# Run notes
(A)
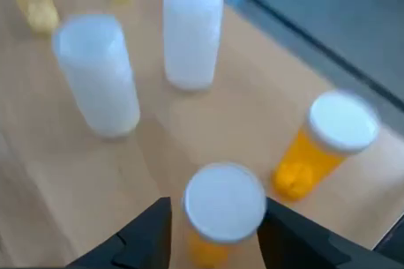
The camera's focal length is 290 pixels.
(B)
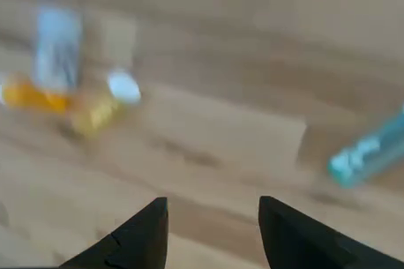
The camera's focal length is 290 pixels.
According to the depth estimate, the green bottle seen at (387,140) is 0.18 m from the camera.
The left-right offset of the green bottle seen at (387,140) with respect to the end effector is 0.12 m right.
